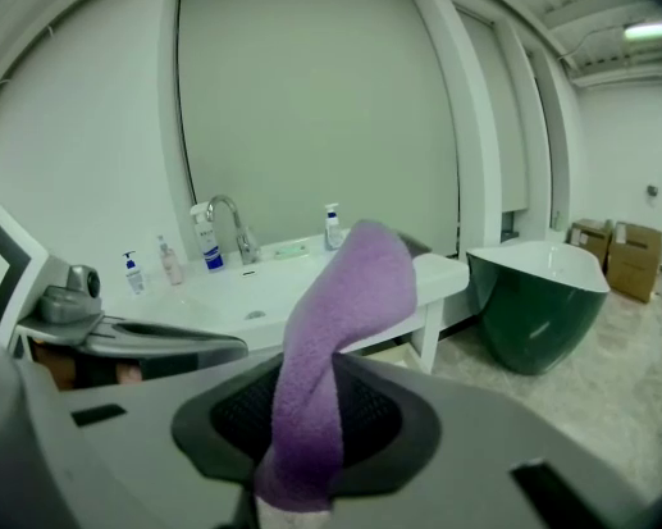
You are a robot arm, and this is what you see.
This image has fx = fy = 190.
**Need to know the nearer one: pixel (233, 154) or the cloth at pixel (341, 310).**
Pretty sure it's the cloth at pixel (341, 310).

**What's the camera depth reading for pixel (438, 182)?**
The camera is 1.063 meters from pixel (438, 182).

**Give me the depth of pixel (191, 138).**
Close to 0.649 meters.

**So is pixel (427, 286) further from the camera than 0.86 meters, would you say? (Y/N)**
N

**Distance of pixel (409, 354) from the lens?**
Maybe 0.465 meters.

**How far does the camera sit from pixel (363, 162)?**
I'd estimate 0.906 meters.

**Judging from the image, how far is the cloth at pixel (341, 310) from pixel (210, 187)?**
0.935 meters

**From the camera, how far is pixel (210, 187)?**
The camera is 0.748 meters from pixel (210, 187).

